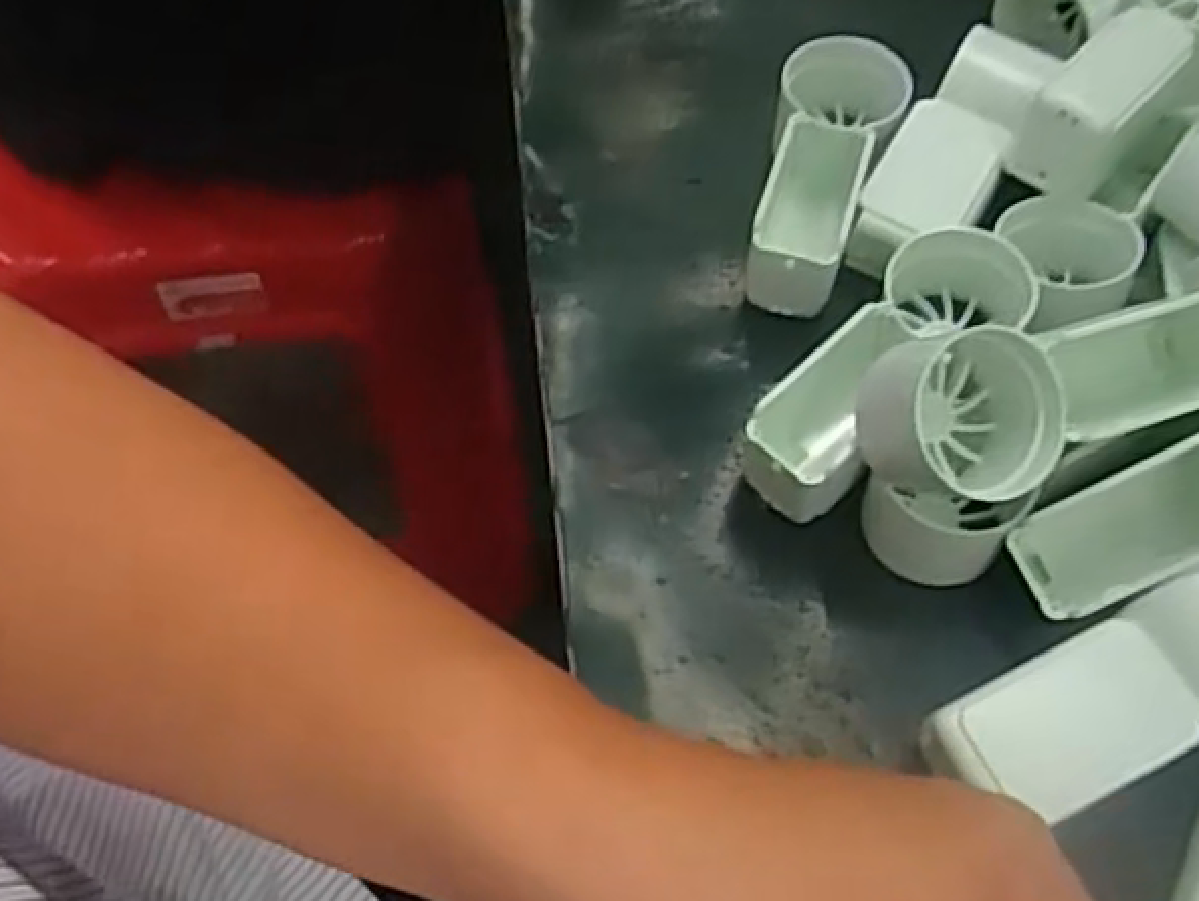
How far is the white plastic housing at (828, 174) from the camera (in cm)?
37.5
